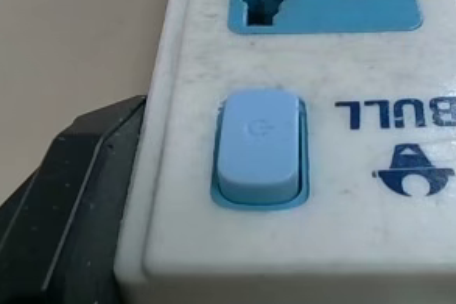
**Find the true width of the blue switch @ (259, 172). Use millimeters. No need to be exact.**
The blue switch @ (259, 172) is approximately 11 millimetres in width.

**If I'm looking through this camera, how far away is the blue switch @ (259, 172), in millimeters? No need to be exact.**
The image puts the blue switch @ (259, 172) at a depth of 77 millimetres.

